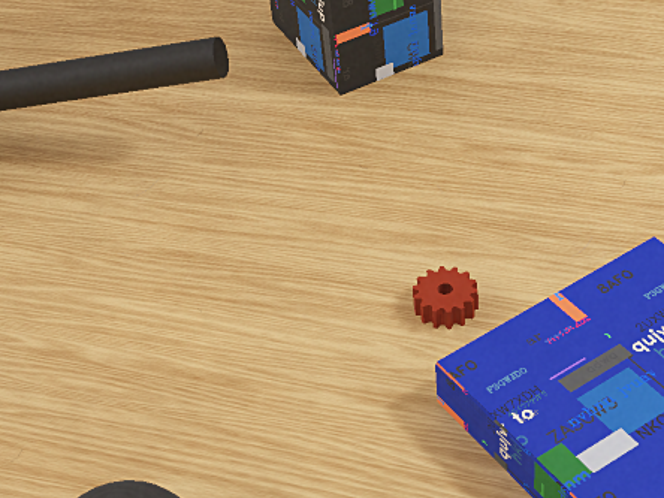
Input: Looking at this photo, what's the depth of the gear at 446,298?
A: 692 millimeters
B: 1323 millimeters
Output: A
Input: what is distance of the point at 525,485 to the camera
A: 1221 millimeters
B: 619 millimeters
C: 159 millimeters
D: 314 millimeters
Output: B
Input: What's the spatial distance between the gear at 446,298 and the point at 628,317?
A: 43 millimeters
B: 89 millimeters
Output: B
Input: i need the depth for the point at 356,251
A: 739 millimeters
B: 528 millimeters
Output: A
